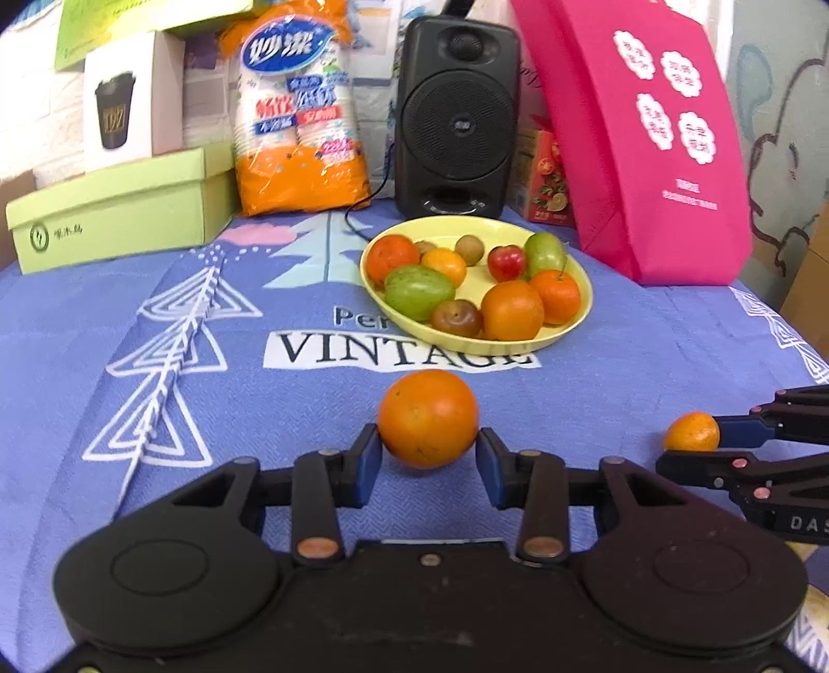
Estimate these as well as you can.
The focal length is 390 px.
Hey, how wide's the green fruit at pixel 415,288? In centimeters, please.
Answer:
4.0 cm
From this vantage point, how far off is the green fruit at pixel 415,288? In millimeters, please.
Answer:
246 mm
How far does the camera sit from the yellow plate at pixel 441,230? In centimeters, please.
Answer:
36.2 cm
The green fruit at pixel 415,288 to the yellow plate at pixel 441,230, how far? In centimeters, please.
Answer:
13.9 cm
